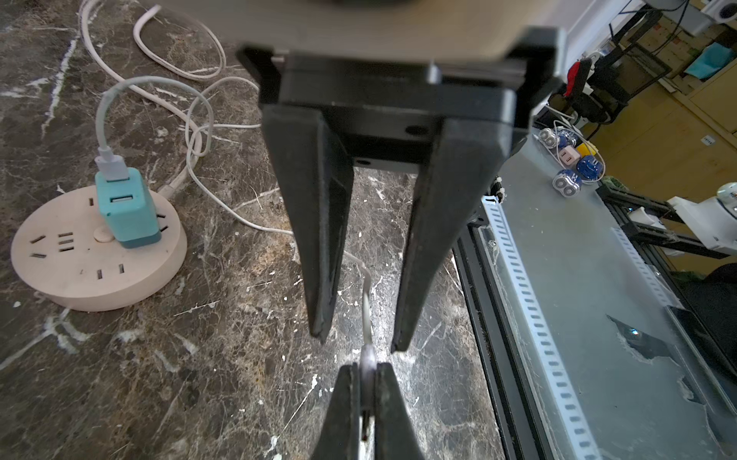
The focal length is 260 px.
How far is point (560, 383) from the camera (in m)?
0.320
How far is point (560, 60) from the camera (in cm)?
7.3
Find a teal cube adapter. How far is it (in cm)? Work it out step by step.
Position in the image: (124, 195)
Edges: (120, 179), (136, 246)
Size in pixels = sqrt((136 - 120)^2 + (246 - 179)^2) = 69 px
True size ≈ 5.0 cm
Depth = focal length * true size / size in pixels = 260 * 5.0 / 69 = 18.8 cm
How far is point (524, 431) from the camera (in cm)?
27.4
